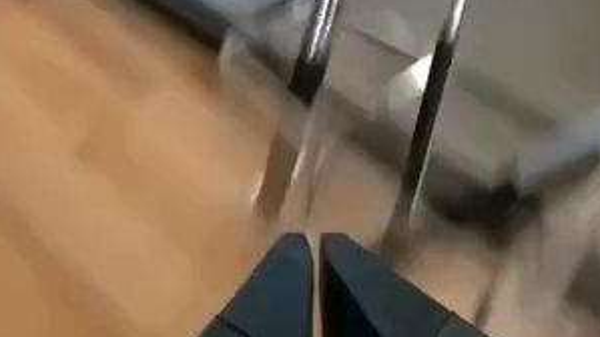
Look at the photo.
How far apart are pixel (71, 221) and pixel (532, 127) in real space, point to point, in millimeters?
1472 millimeters or so.
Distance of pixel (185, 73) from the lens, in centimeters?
Estimated at 34.2 centimeters.
